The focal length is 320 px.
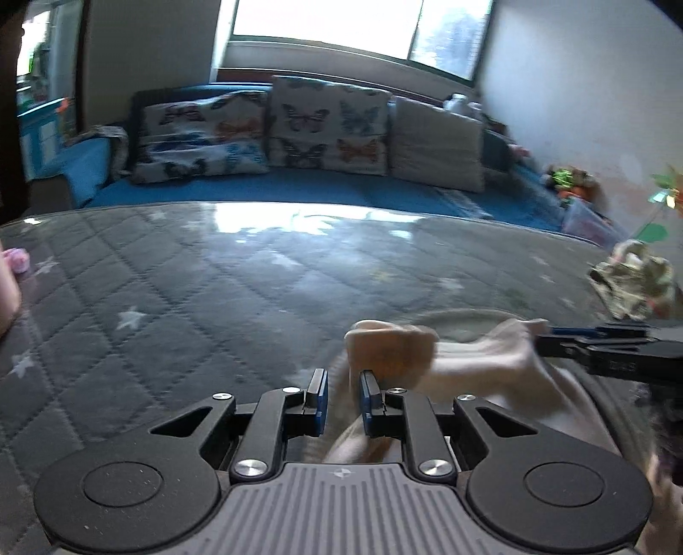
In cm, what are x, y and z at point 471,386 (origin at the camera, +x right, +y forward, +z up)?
(8.4, 19.3, -5.8)

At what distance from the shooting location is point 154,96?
1.134 meters

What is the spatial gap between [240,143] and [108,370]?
138.9 cm

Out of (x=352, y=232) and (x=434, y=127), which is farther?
(x=434, y=127)

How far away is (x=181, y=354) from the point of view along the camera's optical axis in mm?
189

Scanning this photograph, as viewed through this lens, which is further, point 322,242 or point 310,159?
point 310,159

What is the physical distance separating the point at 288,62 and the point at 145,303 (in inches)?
90.52

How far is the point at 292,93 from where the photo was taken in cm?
129.4

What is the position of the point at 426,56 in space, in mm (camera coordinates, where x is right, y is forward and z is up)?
(698, 2040, 2058)

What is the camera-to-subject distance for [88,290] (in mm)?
206

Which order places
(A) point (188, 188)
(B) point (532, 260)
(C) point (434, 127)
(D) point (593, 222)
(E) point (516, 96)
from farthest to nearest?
(E) point (516, 96) → (C) point (434, 127) → (D) point (593, 222) → (A) point (188, 188) → (B) point (532, 260)

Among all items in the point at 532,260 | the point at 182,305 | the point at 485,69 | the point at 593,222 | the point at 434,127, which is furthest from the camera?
the point at 485,69

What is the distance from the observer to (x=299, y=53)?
1.739m

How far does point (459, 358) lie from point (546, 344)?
0.104 metres

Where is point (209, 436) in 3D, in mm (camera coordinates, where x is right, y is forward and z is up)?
(-34, 69, -34)

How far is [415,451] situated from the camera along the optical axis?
0.066 meters

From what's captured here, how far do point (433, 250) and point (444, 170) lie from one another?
1.514 metres

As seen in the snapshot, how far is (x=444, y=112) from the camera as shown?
153.0 cm

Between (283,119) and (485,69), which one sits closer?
(283,119)

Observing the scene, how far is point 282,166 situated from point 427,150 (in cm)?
80.1

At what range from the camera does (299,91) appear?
1.294 meters

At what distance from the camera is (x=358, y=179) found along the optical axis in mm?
1464

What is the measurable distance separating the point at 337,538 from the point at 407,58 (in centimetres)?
287.5
